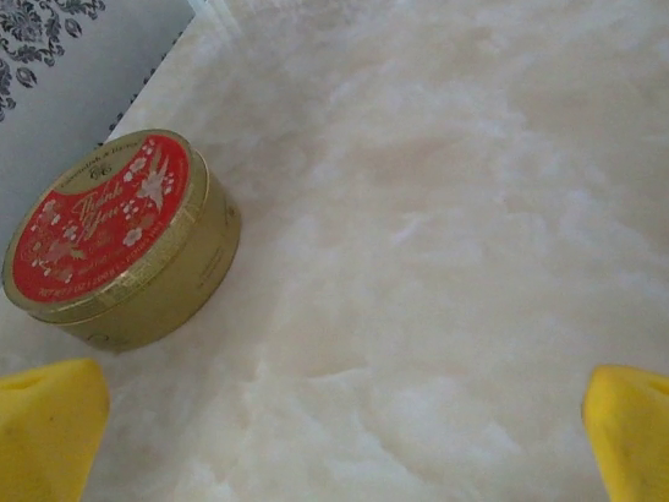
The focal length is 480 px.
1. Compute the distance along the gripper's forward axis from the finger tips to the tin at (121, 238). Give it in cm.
I'd say 9.7 centimeters.
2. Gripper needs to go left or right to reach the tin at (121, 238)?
The answer is left.
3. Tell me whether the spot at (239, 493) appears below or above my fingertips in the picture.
The spot at (239, 493) appears below the fingertips in the picture.
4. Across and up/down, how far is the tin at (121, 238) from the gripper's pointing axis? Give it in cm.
Go 8.8 centimeters left and 2.1 centimeters down.
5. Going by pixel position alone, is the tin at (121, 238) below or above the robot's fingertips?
The tin at (121, 238) appears above the robot's fingertips in the frame.
